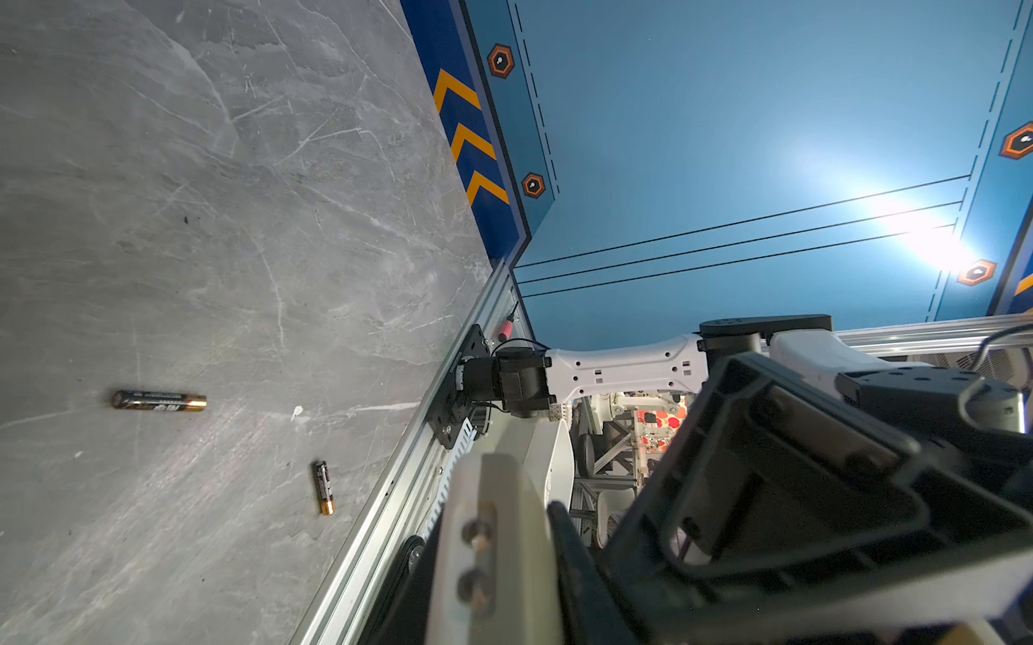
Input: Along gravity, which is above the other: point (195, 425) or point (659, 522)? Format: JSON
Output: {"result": "point (659, 522)"}
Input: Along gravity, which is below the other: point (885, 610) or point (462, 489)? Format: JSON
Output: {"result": "point (462, 489)"}
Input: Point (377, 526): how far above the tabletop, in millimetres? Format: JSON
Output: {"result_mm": 0}
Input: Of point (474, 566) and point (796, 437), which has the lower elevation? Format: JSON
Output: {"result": "point (474, 566)"}
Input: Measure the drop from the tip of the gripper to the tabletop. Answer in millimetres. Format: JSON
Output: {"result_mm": 246}
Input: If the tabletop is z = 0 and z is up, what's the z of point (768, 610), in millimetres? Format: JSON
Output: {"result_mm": 302}
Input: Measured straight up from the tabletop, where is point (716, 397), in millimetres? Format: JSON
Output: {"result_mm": 303}
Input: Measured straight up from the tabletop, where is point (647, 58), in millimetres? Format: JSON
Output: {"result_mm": 325}
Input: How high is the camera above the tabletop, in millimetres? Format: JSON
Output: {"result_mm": 289}
